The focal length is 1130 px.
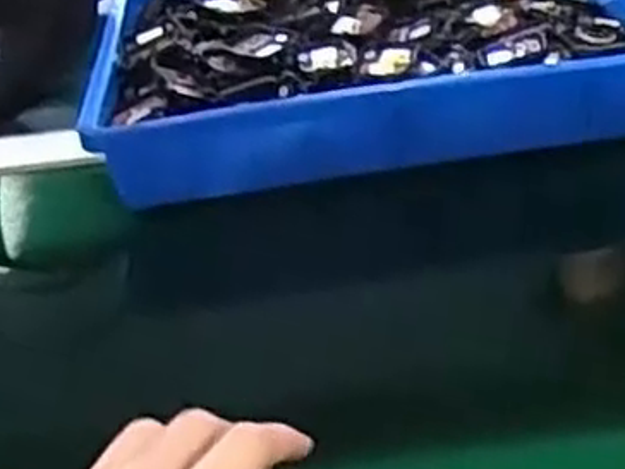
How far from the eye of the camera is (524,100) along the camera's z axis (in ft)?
2.244

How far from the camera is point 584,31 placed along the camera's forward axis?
0.699m

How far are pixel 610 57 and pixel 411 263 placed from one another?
0.579 metres

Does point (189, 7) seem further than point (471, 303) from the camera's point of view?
No

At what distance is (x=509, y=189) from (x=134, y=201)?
0.646m

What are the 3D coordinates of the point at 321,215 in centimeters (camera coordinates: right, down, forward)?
(1.1, -2.0, 115.8)

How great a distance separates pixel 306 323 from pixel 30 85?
0.452 m

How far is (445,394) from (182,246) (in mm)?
396

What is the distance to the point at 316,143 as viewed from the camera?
692 mm

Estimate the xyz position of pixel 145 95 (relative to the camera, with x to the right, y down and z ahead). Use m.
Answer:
(-0.102, -0.086, 0.714)

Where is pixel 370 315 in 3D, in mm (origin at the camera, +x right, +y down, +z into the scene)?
(64, 87, 1241)

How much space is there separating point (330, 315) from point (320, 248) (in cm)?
8.4

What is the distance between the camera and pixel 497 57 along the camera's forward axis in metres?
0.693

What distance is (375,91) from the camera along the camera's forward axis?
68.1 cm

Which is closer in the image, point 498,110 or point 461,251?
point 498,110

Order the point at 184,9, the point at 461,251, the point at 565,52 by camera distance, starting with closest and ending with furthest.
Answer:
1. the point at 565,52
2. the point at 184,9
3. the point at 461,251

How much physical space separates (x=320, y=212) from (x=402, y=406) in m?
0.267

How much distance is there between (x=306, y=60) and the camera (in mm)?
716

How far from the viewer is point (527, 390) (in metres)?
1.335

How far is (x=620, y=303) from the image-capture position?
1334 mm

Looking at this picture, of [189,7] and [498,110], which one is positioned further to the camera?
[189,7]

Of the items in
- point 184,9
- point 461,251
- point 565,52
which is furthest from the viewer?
point 461,251

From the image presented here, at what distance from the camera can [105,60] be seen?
76.1 cm
